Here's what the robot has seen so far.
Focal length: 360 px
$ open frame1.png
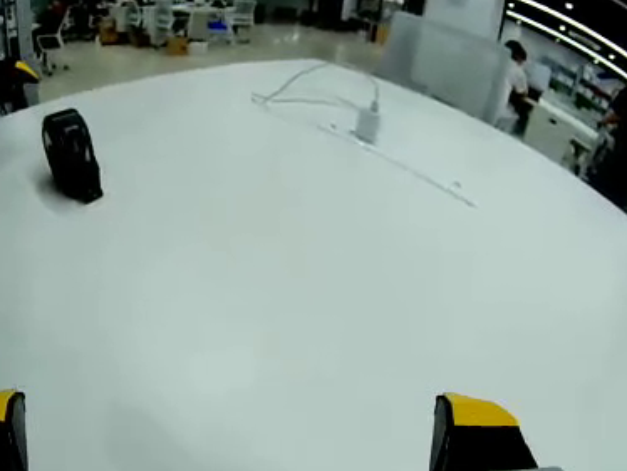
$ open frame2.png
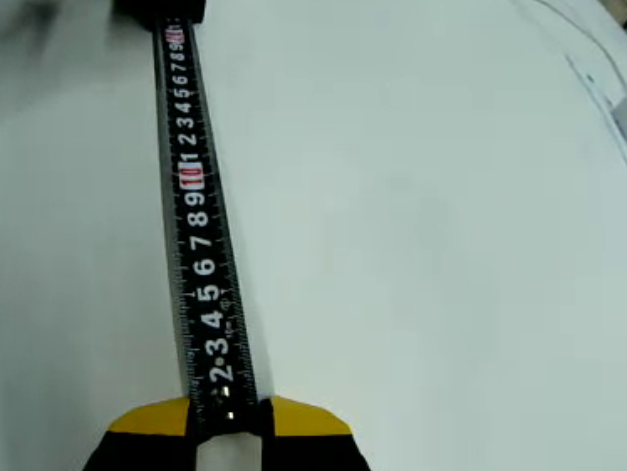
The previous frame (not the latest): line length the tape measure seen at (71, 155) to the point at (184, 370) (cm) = 25.2
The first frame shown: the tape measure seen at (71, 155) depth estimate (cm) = 29.4
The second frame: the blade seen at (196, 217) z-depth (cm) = 12.1
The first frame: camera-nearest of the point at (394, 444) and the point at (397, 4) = point at (394, 444)
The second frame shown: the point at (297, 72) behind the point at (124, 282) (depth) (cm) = 5.3
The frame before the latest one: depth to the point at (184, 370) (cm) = 20.7
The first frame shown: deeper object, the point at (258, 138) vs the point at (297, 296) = point at (258, 138)
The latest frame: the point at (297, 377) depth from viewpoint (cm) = 12.9
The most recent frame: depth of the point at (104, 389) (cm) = 11.0
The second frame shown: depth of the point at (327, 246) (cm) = 14.9
